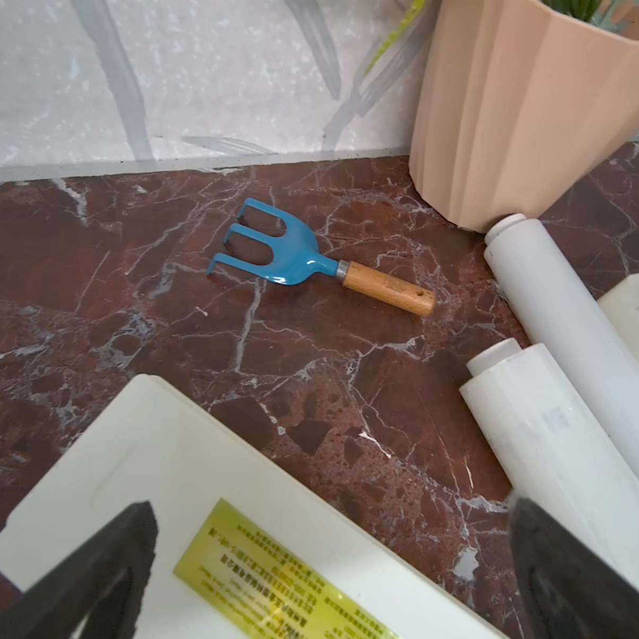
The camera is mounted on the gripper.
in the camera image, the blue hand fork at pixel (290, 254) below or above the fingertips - above
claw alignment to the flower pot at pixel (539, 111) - right: 6 in, then up: 4 in
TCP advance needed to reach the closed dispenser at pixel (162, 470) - 2 in
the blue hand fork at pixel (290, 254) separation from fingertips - 9 in
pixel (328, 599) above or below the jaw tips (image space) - below
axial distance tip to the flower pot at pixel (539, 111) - 9 in
